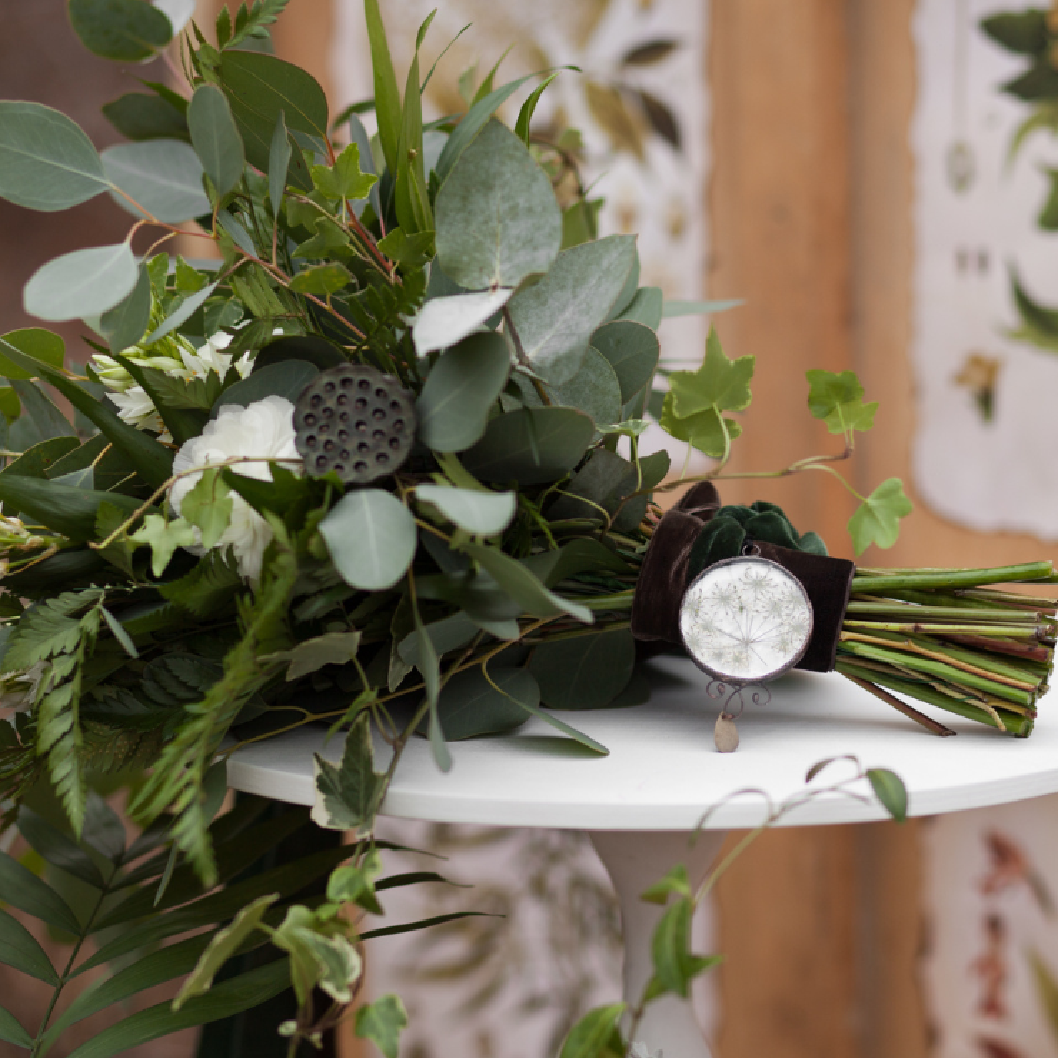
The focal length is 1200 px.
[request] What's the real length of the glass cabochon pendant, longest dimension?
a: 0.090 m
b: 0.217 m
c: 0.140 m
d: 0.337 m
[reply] a
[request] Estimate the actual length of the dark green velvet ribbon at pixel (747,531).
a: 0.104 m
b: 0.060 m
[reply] b
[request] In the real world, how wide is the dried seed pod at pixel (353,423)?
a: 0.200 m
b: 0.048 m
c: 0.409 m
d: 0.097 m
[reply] b
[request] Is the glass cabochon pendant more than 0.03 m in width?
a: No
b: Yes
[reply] b
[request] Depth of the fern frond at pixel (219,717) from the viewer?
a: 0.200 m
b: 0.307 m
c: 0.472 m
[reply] c
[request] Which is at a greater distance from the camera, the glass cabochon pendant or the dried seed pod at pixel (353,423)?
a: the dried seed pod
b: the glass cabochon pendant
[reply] b
